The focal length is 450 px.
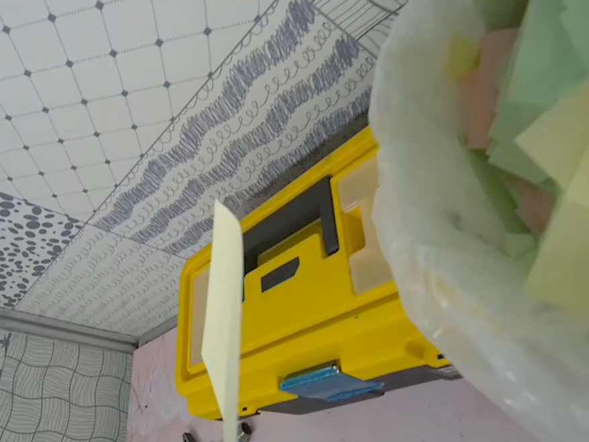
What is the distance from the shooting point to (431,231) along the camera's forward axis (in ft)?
0.552

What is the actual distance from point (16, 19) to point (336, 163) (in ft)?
0.957

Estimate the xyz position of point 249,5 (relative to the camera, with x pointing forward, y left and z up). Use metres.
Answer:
(0.368, 0.039, 0.164)

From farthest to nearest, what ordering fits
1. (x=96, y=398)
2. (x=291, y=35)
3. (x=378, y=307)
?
1. (x=96, y=398)
2. (x=291, y=35)
3. (x=378, y=307)

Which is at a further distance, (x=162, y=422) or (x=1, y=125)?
(x=162, y=422)

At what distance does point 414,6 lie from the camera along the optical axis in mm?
208

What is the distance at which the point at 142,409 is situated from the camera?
840 millimetres

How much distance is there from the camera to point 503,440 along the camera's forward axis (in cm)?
40.4

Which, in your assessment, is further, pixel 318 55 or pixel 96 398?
pixel 96 398

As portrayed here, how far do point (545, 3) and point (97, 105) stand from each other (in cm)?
38.2

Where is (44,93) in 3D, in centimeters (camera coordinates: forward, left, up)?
(41.3, 24.8, 11.9)

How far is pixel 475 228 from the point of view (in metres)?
0.201

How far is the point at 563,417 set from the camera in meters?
0.125

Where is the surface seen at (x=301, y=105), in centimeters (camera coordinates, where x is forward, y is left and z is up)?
(46.1, -0.3, 10.8)

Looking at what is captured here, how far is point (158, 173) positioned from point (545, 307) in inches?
18.00

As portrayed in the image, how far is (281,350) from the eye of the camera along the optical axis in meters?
0.360

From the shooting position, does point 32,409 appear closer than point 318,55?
No

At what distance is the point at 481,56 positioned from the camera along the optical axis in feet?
0.752

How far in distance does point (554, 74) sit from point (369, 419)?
39.5 cm

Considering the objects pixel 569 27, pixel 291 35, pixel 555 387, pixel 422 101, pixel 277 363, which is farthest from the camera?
pixel 291 35

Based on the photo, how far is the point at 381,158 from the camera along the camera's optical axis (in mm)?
190

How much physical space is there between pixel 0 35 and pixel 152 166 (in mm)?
200

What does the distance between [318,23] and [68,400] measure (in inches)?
32.82
